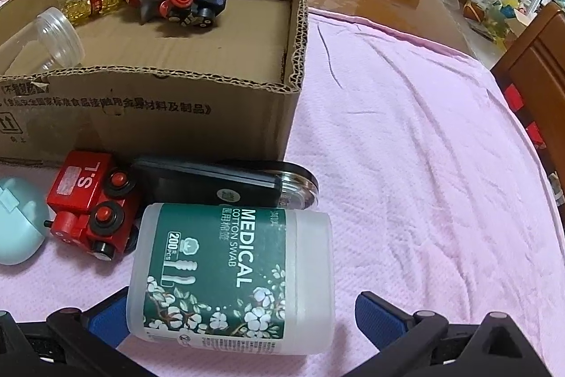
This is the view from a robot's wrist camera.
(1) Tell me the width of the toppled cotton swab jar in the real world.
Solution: 8.0 centimetres
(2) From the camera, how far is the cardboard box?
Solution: 13.9 centimetres
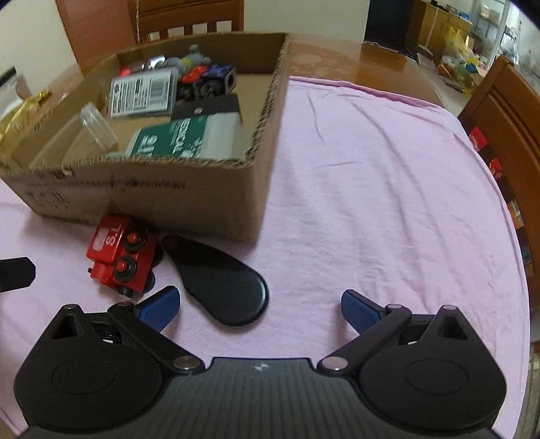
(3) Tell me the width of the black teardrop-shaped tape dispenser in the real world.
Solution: 3.7 centimetres
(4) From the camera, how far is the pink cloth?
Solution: 19.5 centimetres
